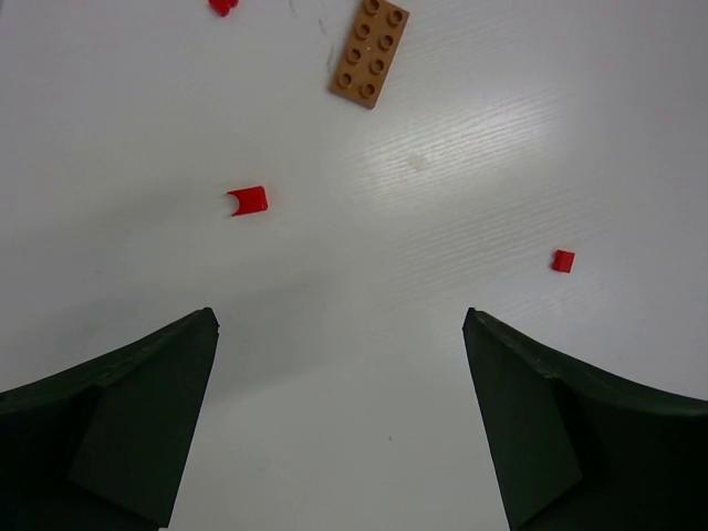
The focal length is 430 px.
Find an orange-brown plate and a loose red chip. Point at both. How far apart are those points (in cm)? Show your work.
Orange-brown plate: at (367, 52), depth: about 27.8 cm
Loose red chip: at (252, 201), depth: about 27.8 cm
Offset across the image: about 12.1 cm
Depth offset = 27.8 - 27.8 = 0.0 cm
Distance = sqrt(offset across the image^2 + depth offset^2) = sqrt(12.1^2 + 0.0^2) = 12.1 cm
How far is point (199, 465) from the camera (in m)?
0.314
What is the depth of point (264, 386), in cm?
31.2
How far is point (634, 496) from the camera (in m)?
0.063
